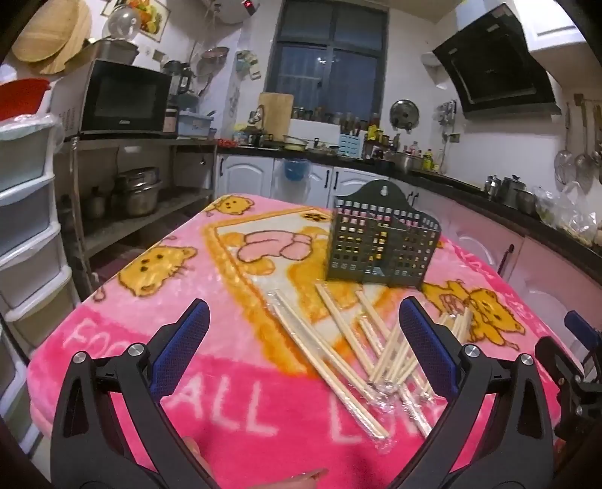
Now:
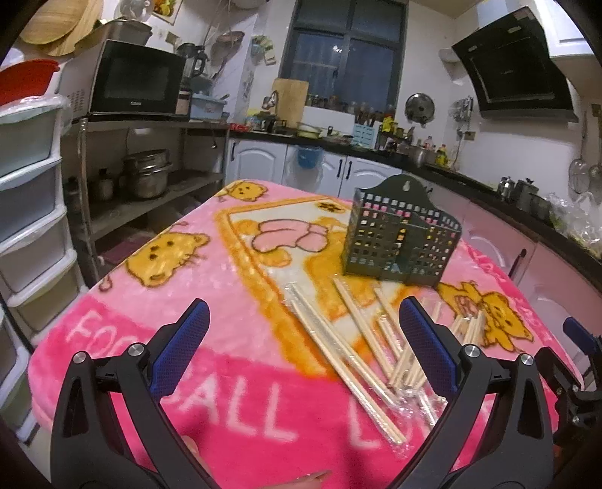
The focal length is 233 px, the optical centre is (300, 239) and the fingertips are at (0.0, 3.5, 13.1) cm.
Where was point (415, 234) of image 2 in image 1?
[396, 237]
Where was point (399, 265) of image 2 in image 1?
[381, 268]
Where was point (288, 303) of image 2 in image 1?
[270, 308]
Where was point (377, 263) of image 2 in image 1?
[358, 267]
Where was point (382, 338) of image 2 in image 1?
[363, 338]
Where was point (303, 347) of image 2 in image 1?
[284, 348]
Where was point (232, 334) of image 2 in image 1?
[217, 337]
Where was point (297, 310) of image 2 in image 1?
[279, 314]
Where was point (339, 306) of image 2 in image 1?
[320, 309]
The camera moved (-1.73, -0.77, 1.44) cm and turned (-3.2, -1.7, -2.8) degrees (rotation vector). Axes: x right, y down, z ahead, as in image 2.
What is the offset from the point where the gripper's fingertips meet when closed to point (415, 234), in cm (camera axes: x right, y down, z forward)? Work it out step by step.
Match in image 1: (396, 237)
Lens distortion: too large to triangulate
Depth ≈ 31.2 cm
Right of the camera ≈ 16.9 cm
Down from the camera ≈ -0.8 cm
Offset = (right, down, depth) − fingertips = (16.9, -0.8, 31.2) − (0.0, 3.5, 13.1) = (16.9, -4.3, 18.1) cm
If I closed now, would that point be between the fingertips? no
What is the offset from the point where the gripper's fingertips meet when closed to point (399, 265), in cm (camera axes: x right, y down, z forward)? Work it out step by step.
Match in image 1: (381, 268)
Lens distortion: too large to triangulate
Depth ≈ 34.6 cm
Right of the camera ≈ 15.6 cm
Down from the camera ≈ 4.1 cm
Offset = (right, down, depth) − fingertips = (15.6, 4.1, 34.6) − (0.0, 3.5, 13.1) = (15.6, 0.6, 21.5) cm
If I closed now, would that point be between the fingertips? no
